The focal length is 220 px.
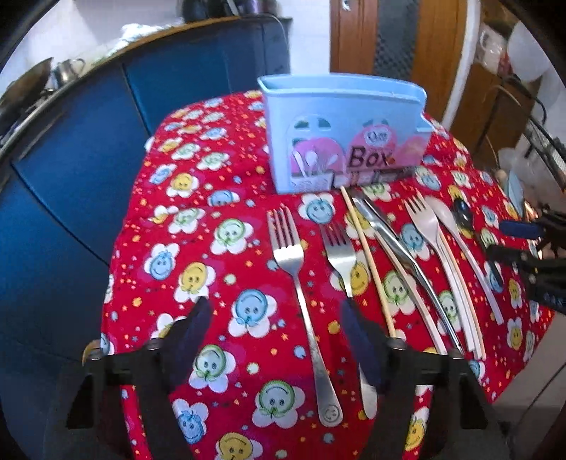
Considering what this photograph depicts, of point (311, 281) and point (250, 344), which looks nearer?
point (250, 344)

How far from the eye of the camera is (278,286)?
172mm

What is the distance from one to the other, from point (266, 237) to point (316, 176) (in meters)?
0.079

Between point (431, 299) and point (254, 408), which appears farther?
point (431, 299)

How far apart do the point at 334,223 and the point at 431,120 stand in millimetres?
384

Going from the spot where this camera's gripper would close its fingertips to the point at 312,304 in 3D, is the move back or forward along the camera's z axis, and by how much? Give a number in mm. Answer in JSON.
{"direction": "forward", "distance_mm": 33}

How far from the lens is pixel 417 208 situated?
19.4cm

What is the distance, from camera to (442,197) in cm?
21.0

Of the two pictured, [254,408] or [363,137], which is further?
[363,137]

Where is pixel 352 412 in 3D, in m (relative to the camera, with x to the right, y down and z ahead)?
(0.053, 0.121, 0.114)

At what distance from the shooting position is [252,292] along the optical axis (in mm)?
171

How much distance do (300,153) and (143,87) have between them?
0.613 metres

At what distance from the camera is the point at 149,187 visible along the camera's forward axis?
0.809 feet

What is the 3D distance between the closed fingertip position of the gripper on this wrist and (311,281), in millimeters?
50

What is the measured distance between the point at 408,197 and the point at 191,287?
0.790ft

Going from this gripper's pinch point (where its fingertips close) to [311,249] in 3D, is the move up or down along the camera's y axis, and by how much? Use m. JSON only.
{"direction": "up", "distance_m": 0.029}

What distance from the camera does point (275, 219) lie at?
0.203 m

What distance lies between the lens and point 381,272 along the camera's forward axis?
17.0 centimetres

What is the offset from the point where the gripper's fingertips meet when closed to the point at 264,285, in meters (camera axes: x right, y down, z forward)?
(-0.011, -0.001, 0.043)

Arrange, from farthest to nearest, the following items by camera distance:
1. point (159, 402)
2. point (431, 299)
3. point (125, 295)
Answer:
point (125, 295), point (431, 299), point (159, 402)

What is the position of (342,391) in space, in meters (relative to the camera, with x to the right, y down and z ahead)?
(0.046, 0.106, 0.124)

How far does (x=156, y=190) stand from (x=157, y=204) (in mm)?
23

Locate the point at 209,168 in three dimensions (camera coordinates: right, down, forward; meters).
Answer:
(-0.086, -0.093, 0.255)

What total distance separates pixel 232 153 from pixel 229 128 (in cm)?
7.4

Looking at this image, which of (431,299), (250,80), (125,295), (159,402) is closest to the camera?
(159,402)

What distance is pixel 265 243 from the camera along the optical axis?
192mm

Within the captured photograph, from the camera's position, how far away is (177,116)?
1.192ft
